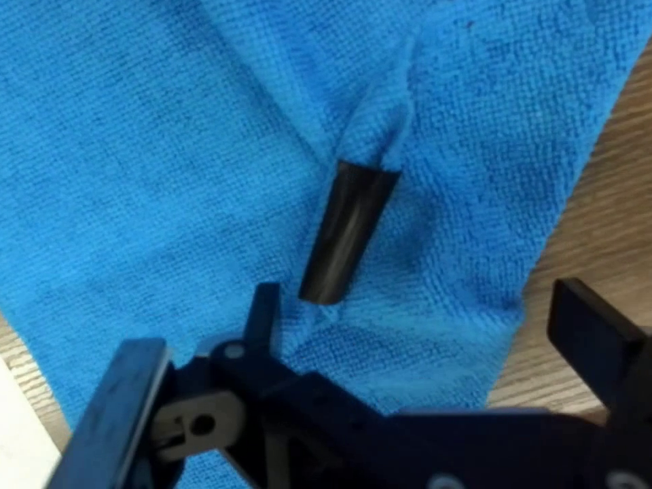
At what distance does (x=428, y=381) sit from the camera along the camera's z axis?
0.17 metres

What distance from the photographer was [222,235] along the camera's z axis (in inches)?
6.63

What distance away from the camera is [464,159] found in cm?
15.1

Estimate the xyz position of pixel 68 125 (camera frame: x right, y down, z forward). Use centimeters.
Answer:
(-8.3, -3.8, 16.3)

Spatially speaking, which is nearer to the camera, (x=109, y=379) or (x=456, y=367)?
(x=109, y=379)

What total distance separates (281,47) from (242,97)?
2.1 cm

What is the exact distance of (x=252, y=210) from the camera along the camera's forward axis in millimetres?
165

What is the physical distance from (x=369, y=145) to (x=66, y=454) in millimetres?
105

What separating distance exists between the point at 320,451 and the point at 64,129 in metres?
0.14

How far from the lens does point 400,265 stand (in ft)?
0.52

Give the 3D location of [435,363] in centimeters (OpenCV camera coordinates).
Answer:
(3.6, 4.0, 16.5)

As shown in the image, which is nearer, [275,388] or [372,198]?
[275,388]

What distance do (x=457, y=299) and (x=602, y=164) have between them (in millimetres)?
63

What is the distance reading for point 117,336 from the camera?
18.2cm

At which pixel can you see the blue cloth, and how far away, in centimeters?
[136, 170], 16.5 centimeters

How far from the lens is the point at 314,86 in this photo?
0.482ft

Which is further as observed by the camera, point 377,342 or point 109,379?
point 377,342

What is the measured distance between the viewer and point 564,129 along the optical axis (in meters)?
0.14
